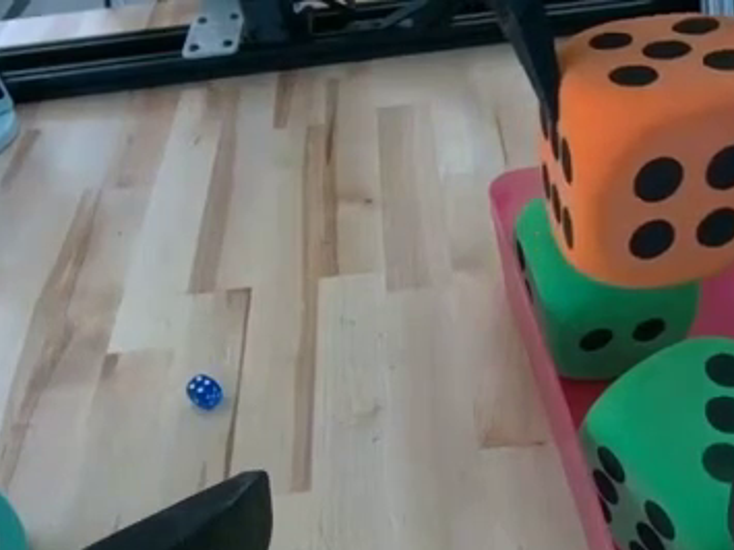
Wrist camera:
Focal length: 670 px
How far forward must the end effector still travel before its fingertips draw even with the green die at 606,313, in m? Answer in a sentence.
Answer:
The forward distance from the fingertips along the tool axis to the green die at 606,313 is 0.215m.
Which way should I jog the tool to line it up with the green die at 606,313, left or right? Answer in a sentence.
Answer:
To center on the green die at 606,313, the arm must translate right.
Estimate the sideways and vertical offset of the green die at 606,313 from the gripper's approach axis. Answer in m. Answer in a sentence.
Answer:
The alignment correction needed for the green die at 606,313 in the gripper frame is 0.067m right and 0.025m down.
